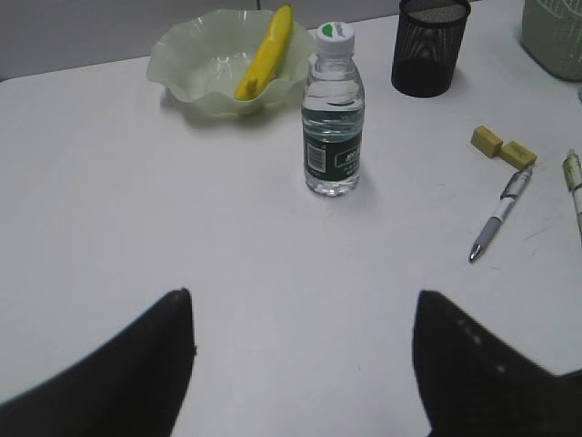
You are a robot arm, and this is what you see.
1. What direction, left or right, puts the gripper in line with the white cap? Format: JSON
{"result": "right"}
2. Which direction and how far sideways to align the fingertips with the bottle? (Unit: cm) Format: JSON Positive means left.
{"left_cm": -3.1}
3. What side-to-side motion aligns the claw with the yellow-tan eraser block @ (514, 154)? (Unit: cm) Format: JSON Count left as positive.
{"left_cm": -23.1}
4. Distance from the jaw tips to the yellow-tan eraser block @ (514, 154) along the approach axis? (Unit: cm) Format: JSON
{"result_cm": 36.5}
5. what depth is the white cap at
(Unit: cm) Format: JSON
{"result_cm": 35.5}
